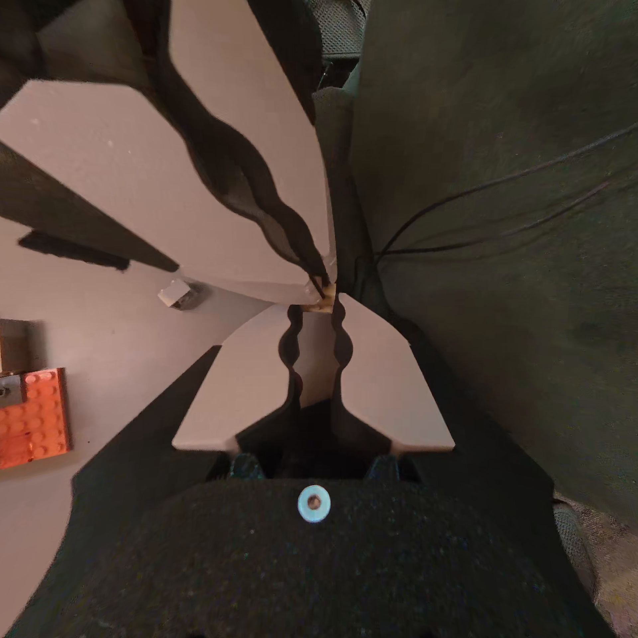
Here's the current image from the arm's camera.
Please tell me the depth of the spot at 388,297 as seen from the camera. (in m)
From where the picture was taken, the spot at 388,297 is about 0.156 metres away.
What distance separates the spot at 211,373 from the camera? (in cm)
Relative to the camera, the spot at 211,373 sits at a depth of 8.1 centimetres.
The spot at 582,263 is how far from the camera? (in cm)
From the lens, the spot at 582,263 is about 9.5 centimetres away.
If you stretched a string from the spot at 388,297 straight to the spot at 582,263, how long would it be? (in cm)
The Euclidean distance from the spot at 388,297 to the spot at 582,263 measures 8.1 centimetres.
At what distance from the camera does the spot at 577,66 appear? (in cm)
The depth of the spot at 577,66 is 8.6 centimetres.
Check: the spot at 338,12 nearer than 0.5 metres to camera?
yep
